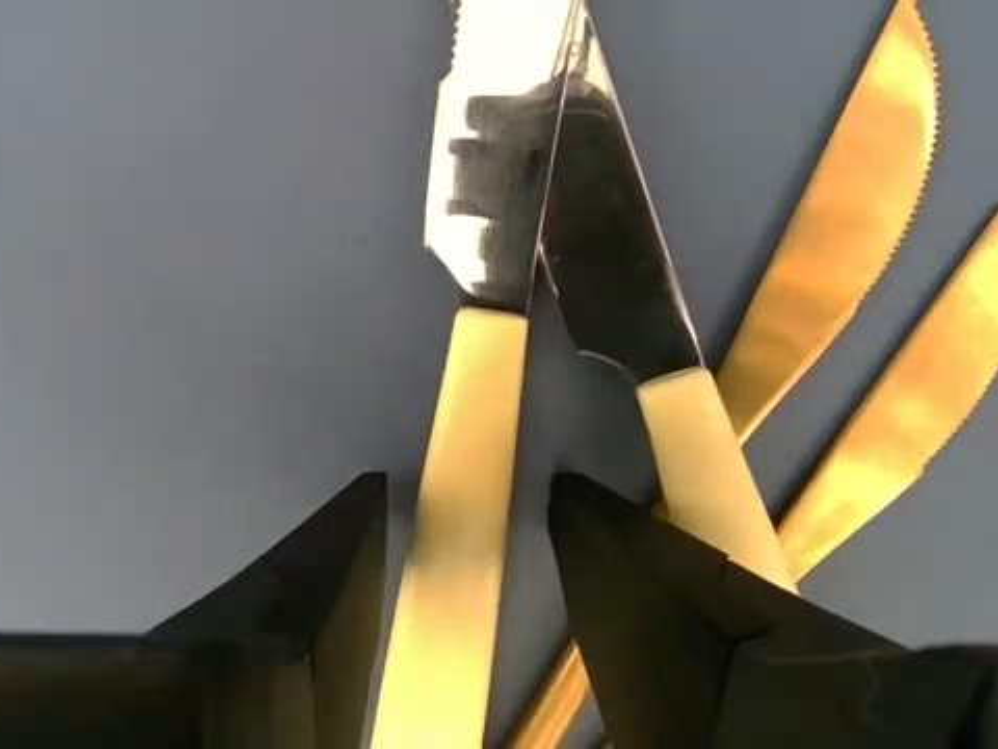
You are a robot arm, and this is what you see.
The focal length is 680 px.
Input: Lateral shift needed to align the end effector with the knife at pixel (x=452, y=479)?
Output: I need to move sideways to line up with the knife at pixel (x=452, y=479), and the move is 4 mm to the left.
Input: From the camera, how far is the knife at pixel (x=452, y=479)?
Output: Along the camera's viewing axis, the knife at pixel (x=452, y=479) is 97 mm out.
